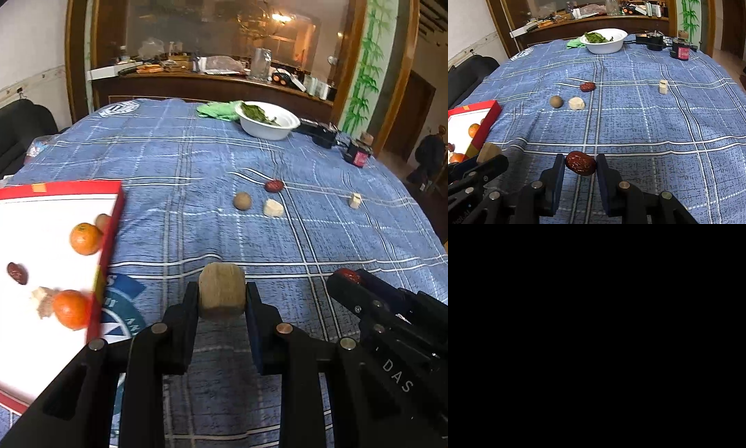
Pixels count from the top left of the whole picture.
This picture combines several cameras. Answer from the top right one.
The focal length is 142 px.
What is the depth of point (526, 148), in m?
0.19
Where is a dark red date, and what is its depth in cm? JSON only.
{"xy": [580, 163], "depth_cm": 10.8}
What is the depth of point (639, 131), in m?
0.17
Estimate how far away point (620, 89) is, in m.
0.24
